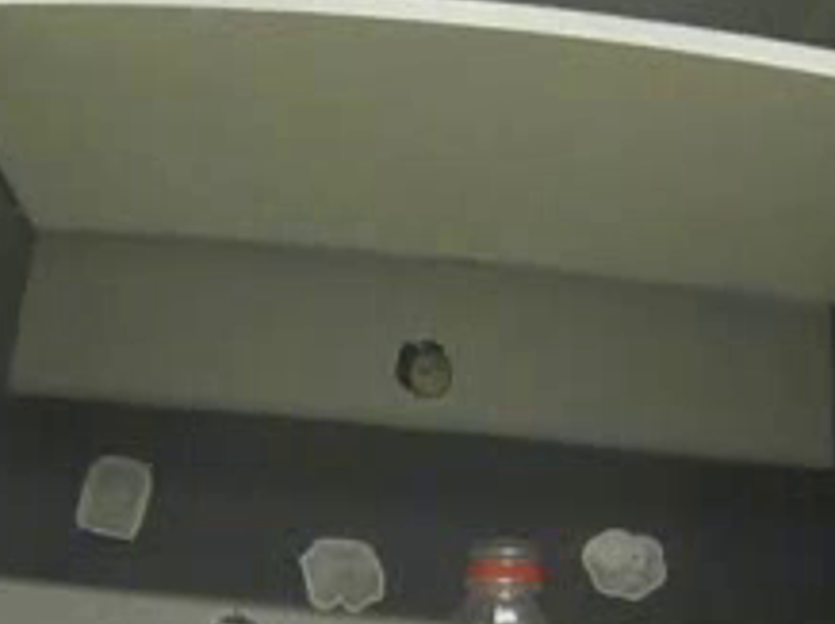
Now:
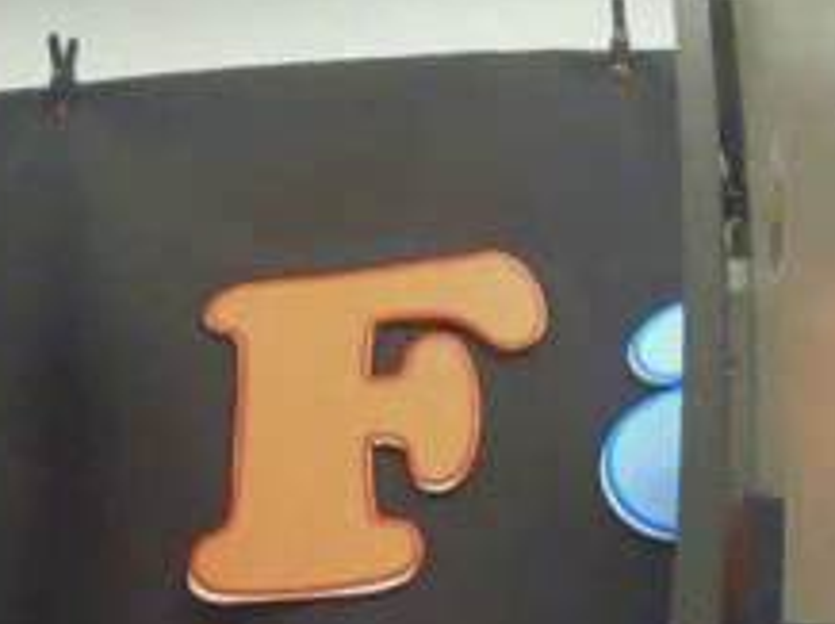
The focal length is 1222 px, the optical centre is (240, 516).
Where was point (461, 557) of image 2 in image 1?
out of view
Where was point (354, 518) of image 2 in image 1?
out of view
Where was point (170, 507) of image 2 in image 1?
out of view
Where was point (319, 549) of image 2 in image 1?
out of view
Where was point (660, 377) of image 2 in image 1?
hidden
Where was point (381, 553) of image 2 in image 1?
out of view
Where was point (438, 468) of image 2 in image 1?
out of view
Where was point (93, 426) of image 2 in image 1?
out of view
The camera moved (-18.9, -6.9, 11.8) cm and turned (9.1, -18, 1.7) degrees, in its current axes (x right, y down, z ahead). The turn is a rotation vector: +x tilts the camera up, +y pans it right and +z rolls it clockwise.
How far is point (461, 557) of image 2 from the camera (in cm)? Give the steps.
Match in image 1: out of view, so can't triangulate
Estimated depth ≈ 97.7 cm
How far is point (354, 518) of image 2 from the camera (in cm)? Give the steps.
Match in image 1: out of view, so can't triangulate
Estimated depth ≈ 101.6 cm
